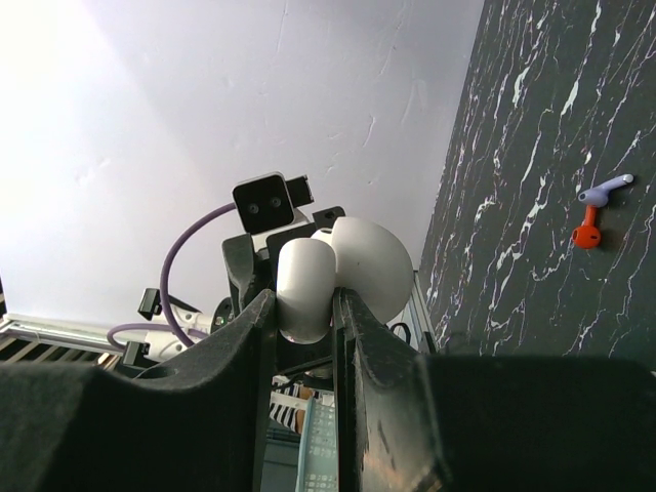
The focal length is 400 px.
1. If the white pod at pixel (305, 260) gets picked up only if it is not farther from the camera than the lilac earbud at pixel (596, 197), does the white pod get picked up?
yes
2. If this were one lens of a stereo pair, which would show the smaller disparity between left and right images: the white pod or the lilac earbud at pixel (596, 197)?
the lilac earbud
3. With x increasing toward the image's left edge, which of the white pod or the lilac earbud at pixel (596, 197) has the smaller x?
the lilac earbud
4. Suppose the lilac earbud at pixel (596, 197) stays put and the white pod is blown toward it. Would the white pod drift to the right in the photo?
yes
